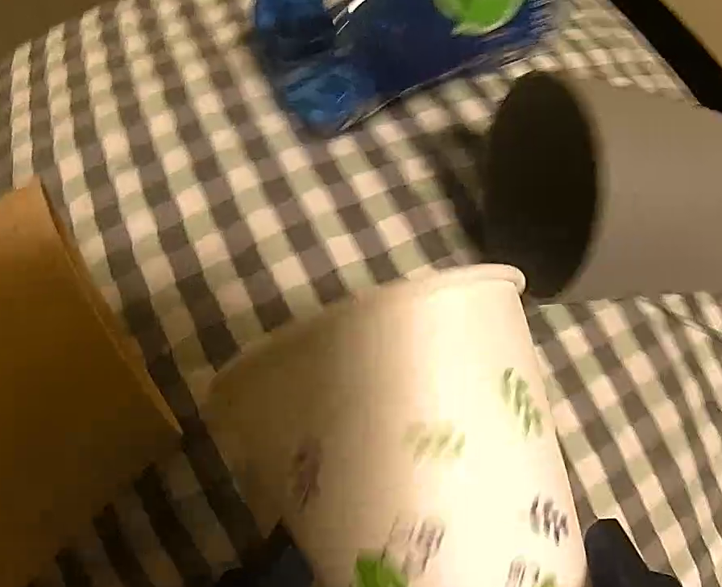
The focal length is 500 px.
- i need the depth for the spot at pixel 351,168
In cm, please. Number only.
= 17.4
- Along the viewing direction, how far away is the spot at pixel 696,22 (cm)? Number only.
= 74.6
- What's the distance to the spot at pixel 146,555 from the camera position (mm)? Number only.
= 119
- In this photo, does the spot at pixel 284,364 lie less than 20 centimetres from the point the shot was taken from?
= yes
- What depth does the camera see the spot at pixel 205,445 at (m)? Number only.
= 0.134
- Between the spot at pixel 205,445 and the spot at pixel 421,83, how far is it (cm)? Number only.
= 13.3
